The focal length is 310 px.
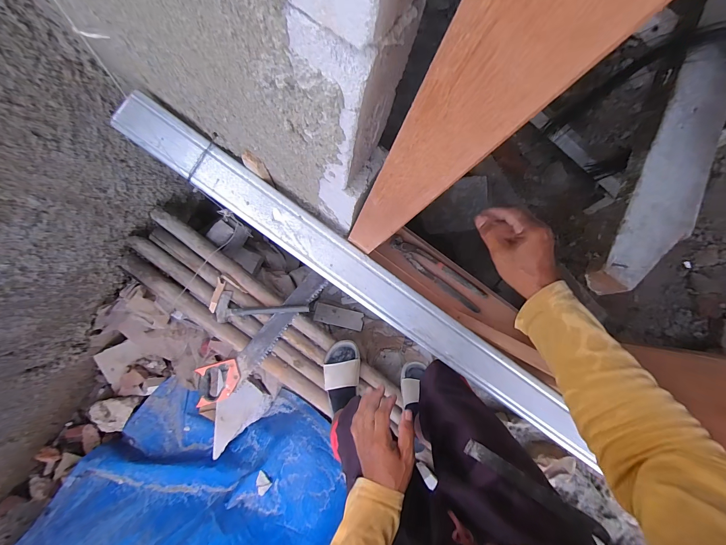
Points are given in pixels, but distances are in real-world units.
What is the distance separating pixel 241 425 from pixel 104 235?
0.785 metres

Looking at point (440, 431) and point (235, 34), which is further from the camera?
point (440, 431)

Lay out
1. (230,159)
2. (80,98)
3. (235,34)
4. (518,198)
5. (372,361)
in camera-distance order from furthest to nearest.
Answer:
(518,198) → (372,361) → (80,98) → (230,159) → (235,34)

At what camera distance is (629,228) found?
1.469ft

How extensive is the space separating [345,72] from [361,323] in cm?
110.5

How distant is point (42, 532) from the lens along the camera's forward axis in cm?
115.8

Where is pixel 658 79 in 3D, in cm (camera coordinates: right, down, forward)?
(57.9, -37.8, 59.8)

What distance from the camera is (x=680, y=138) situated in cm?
50.7

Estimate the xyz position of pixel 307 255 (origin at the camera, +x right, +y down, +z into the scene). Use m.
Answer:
(-0.092, -0.028, 0.505)

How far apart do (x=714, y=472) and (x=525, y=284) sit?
0.206 metres

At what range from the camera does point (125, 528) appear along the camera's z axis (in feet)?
3.569

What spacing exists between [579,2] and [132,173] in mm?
939

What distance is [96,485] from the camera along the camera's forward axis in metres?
1.160

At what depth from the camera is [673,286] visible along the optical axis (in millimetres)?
1312

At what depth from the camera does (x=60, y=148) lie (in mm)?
581

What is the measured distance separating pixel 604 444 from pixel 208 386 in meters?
0.951

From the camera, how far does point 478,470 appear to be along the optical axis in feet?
1.625

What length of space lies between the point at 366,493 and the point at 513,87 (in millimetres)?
462

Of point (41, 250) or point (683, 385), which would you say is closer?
point (683, 385)

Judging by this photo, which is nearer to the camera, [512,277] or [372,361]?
[512,277]

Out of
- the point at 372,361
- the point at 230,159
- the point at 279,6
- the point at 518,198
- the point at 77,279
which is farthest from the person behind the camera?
the point at 518,198

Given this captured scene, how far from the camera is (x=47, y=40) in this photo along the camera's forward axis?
0.461 m

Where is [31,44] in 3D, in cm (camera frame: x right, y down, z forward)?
(-48.9, -33.7, 45.0)
